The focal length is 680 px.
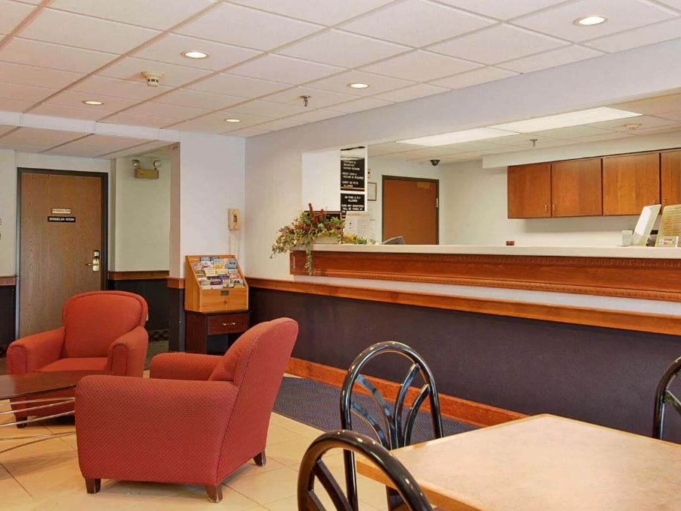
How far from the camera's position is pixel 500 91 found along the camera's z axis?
482cm

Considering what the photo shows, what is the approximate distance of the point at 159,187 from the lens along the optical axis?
363 inches

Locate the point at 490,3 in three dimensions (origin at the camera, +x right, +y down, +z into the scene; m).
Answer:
(0.74, -1.23, 3.31)

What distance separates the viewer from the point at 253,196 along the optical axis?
751cm

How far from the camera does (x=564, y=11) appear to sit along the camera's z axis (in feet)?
11.2

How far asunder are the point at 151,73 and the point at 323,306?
110 inches

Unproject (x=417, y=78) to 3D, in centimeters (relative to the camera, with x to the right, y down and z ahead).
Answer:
(54, -125, 479)

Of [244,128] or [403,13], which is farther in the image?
[244,128]

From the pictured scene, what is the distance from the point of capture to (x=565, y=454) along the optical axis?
1817 millimetres

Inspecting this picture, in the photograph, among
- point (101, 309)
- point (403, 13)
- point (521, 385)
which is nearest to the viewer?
point (403, 13)

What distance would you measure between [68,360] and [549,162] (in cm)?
552

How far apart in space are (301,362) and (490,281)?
263cm

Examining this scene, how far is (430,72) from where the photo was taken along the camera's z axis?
15.2 feet

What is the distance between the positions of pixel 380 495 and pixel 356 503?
1.96 m

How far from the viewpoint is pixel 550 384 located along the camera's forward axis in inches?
176

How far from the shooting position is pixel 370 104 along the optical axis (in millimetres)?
5726

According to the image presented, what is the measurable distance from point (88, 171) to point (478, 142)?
499 cm

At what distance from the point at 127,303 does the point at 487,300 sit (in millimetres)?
2877

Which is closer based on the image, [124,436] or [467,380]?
[124,436]

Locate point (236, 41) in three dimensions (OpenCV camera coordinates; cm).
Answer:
(-61, -125, 399)

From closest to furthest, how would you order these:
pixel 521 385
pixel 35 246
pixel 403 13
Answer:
pixel 403 13
pixel 521 385
pixel 35 246

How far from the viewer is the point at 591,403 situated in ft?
13.9

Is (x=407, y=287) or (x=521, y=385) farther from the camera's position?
(x=407, y=287)
